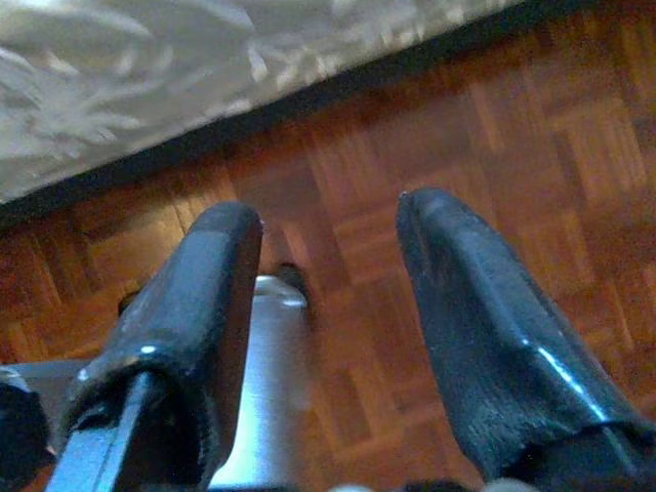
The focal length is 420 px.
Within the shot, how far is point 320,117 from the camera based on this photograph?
666mm

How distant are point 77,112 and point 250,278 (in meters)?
0.373

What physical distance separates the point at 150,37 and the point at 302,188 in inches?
14.95

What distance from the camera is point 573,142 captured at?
0.689 meters

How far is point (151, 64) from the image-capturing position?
1.141ft

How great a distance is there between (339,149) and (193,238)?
622 mm

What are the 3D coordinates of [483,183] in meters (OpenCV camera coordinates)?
(0.266, -0.098, 0.686)

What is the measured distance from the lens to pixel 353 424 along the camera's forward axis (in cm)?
71.4

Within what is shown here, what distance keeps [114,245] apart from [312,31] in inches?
19.11

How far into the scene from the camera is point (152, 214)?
0.671 meters

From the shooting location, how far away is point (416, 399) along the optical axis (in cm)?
71.4

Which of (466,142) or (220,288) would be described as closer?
(220,288)

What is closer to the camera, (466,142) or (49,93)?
(49,93)

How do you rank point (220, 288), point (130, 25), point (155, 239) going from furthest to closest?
1. point (155, 239)
2. point (130, 25)
3. point (220, 288)

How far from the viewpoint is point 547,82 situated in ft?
2.228

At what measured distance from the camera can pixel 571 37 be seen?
67.3cm

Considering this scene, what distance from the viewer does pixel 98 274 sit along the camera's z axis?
679 millimetres

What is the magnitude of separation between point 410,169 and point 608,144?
34.6cm

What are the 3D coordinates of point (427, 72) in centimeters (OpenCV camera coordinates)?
(16.8, -27.7, 66.4)

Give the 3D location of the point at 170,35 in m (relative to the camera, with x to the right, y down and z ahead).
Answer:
(-0.123, -0.165, 0.325)

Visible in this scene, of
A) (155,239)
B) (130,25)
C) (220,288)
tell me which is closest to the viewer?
(220,288)

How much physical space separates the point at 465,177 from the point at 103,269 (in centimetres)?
62.4

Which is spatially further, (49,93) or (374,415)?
(374,415)
